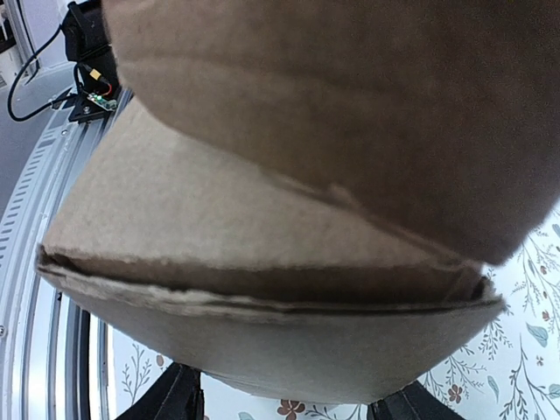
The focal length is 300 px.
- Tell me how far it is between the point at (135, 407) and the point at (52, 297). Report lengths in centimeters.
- 21.3 centimeters
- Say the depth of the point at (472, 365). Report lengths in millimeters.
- 178 millimeters
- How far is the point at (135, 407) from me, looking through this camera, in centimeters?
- 5.6 centimeters
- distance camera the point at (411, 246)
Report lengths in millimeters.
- 39 millimeters
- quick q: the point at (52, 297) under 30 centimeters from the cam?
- yes
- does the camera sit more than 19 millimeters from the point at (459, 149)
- yes
